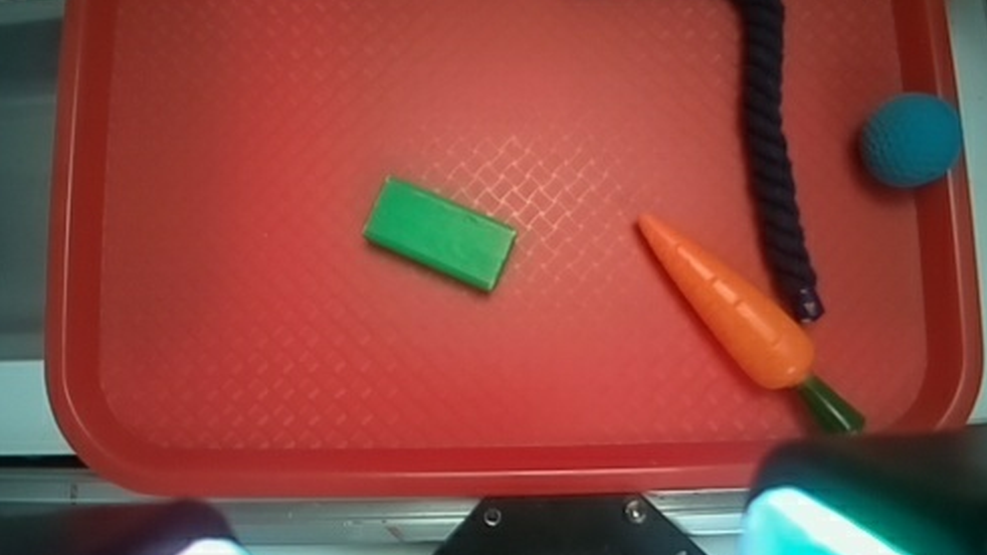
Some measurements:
Sweeping your eyes across from the left edge, would the blue ball be seen after or before the midpoint?
Answer:
after
Moving your eyes upward from the bottom of the picture, which do you hit first: the green block near (439, 232) or the blue ball?
Answer:
the green block
To swap the places of the carrot and the green block near (439, 232), which way in the image must the green block near (439, 232) move, right or left?
Answer:
right
